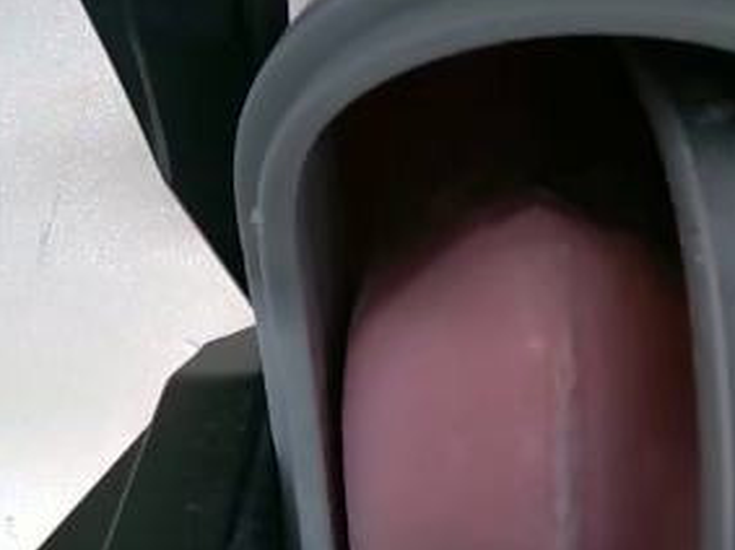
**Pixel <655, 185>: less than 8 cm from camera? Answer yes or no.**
yes

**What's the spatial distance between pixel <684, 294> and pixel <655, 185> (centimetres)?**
0.7 cm

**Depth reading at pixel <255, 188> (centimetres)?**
6.1 cm

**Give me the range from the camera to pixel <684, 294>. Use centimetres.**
5.7 cm

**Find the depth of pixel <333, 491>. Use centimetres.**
6.5 cm

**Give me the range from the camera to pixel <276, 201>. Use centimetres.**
6.1 cm

